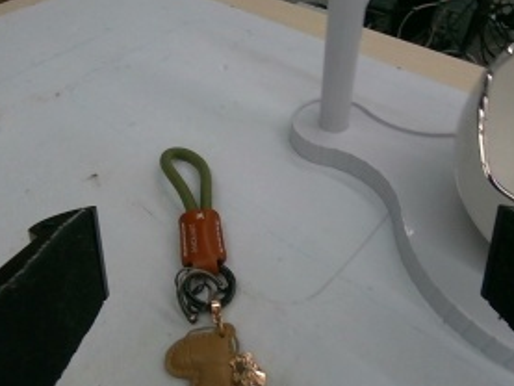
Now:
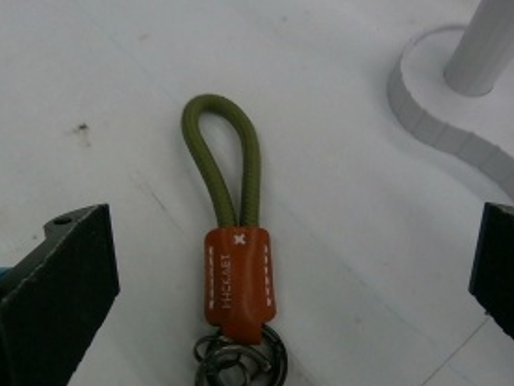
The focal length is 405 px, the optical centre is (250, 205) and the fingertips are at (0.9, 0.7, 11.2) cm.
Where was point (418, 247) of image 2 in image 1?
[314, 217]
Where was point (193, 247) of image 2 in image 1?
[172, 232]
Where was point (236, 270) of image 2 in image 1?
[199, 232]
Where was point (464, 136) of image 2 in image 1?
[332, 152]
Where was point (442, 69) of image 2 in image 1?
[318, 121]
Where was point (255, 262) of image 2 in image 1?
[210, 228]
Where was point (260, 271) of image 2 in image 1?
[214, 234]
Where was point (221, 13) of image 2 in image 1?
[182, 107]
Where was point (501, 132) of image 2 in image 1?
[354, 148]
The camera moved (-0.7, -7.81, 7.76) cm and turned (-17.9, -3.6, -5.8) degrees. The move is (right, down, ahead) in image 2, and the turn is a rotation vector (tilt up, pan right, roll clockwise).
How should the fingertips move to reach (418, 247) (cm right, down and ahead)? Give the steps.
Match in image 1: (314, 217)
Lens distortion: small
Corrected for the turn = (314, 217) rotated by (17.9, 3.6, 5.8) degrees = (349, 95)
Shift in y = 95 − 247 = -152 px
Pixels from centre = 95 − 205 = -110 px
Depth = (focal length × move down − pixels from centre × move ahead) ÷ shift = (405 × (-7.81) − (-110) × 7.76) ÷ (-152) = (-3163.05 − (-853.6)) ÷ (-152) = -2309.45 ÷ (-152) = 15.2 cm
Right of the camera = (x − centre x) × depth ÷ focal length = (418 − 250) × 15.2 ÷ 405 = 6.3 cm
Down from the camera = (y − centre y) × depth ÷ focal length = (247 − 205) × 15.2 ÷ 405 = 1.6 cm
Offset = (right, down, depth) − fingertips = (6.3, 1.6, 15.2) − (0.9, 0.7, 11.2) = (5.4, 0.9, 4.0) cm
Between the fingers? no
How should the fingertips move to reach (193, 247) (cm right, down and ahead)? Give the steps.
Match in image 1: (172, 232)
Lens distortion: small
Corrected for the turn = (172, 232) rotated by (17.9, 3.6, 5.8) degrees = (200, 97)
Shift in y = 97 − 247 = -150 px
Pixels from centre = 97 − 205 = -108 px
Depth = (focal length × move down − pixels from centre × move ahead) ÷ shift = (405 × (-7.81) − (-108) × 7.76) ÷ (-150) = (-3163.05 − (-838.08)) ÷ (-150) = -2324.97 ÷ (-150) = 15.5 cm
Right of the camera = (x − centre x) × depth ÷ focal length = (193 − 250) × 15.5 ÷ 405 = -2.2 cm
Down from the camera = (y − centre y) × depth ÷ focal length = (247 − 205) × 15.5 ÷ 405 = 1.6 cm
Offset = (right, down, depth) − fingertips = (-2.2, 1.6, 15.5) − (0.9, 0.7, 11.2) = (-3.1, 0.9, 4.3) cm
Between the fingers? no
